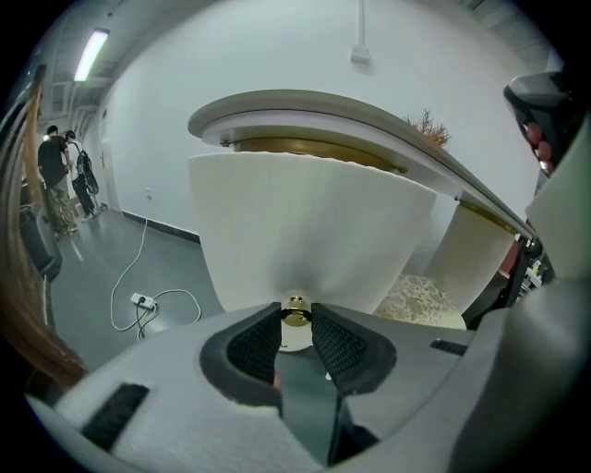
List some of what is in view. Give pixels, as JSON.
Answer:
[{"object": "brass knob", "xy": [296, 310]}]

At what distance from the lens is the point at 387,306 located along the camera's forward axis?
0.29 metres

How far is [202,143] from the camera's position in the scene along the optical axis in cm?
71.5

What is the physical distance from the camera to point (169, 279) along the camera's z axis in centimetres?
73.3

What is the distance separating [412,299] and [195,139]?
4.507ft

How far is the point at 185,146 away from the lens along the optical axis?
740mm

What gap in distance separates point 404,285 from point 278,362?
0.56m

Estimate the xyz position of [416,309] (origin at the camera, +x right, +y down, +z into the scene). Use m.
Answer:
(0.320, 0.198, 0.277)

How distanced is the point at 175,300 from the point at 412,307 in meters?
1.09

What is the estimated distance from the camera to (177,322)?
20.56 inches

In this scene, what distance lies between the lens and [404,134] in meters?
0.10

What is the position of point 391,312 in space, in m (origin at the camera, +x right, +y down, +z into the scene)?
(0.235, 0.189, 0.277)

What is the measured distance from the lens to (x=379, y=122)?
9.4 cm

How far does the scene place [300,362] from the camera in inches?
18.32

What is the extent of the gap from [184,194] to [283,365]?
1.30 metres
